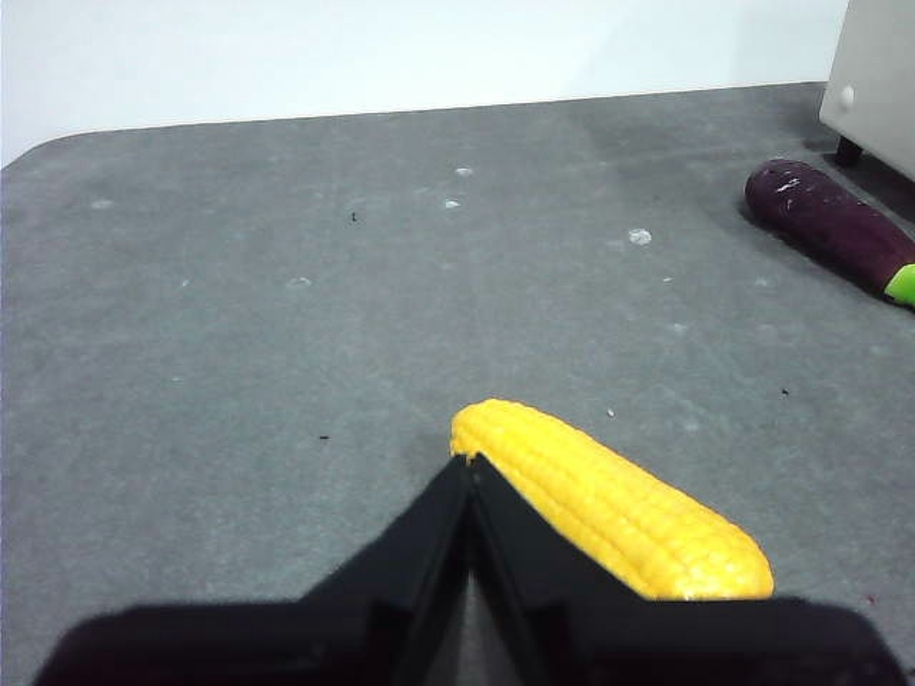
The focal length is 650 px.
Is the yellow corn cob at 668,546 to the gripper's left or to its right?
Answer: Right!
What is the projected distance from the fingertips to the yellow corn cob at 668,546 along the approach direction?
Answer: About 5.3 cm.
